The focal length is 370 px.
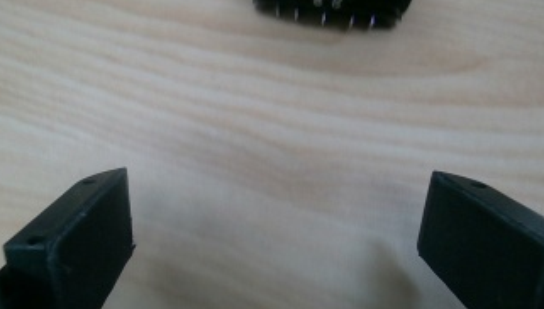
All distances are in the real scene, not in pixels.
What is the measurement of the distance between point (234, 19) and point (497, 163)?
4.50 inches

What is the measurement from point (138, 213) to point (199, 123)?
39mm

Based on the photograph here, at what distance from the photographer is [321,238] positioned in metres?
0.113

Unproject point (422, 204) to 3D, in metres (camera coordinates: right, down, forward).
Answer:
(0.048, 0.016, 0.121)

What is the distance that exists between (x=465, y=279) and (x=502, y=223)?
0.016m

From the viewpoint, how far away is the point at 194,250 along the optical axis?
0.109 m

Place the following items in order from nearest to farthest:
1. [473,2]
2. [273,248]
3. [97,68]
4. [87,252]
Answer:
1. [87,252]
2. [273,248]
3. [97,68]
4. [473,2]

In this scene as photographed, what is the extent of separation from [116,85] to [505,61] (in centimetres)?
15.2

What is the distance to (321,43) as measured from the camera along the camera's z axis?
0.156m

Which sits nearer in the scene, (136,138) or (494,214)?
(494,214)

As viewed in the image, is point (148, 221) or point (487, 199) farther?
point (148, 221)

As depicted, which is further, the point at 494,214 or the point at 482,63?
the point at 482,63

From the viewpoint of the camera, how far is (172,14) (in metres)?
0.162

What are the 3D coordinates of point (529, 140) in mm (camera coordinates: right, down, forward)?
(88, -5, 135)

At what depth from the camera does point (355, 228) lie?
4.53 inches

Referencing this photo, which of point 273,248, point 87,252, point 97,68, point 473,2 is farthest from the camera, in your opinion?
point 473,2

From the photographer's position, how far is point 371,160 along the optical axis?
0.420 ft

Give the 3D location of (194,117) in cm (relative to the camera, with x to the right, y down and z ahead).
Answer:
(-2.9, -1.3, 13.4)

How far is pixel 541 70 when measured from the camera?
0.151 m

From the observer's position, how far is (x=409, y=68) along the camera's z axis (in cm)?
15.0

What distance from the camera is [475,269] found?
3.03 inches

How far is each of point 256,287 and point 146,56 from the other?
0.332 ft

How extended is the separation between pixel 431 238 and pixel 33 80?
0.495 feet
